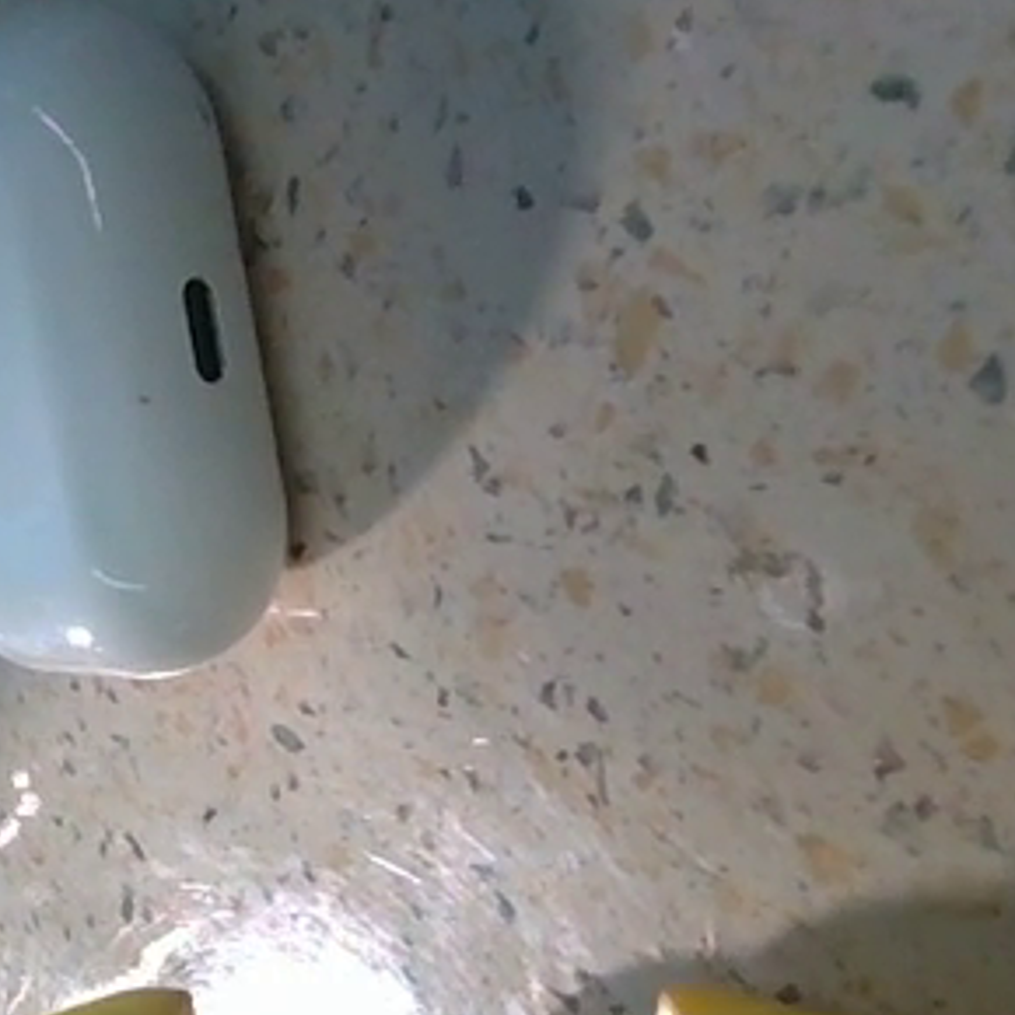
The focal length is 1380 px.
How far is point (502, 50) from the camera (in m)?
0.096
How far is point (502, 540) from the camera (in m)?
0.107
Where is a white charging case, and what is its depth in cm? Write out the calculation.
Location: (54, 257)
Edge pixels: (9, 16), (128, 674)
Span in the image = √((128 - 9)² + (674 - 16)²) = 669 px
True span ≈ 5.7 cm
Depth = focal length · true span / span in the image = 1380 · 5.7 / 669 = 11.8 cm
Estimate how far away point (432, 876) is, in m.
0.123
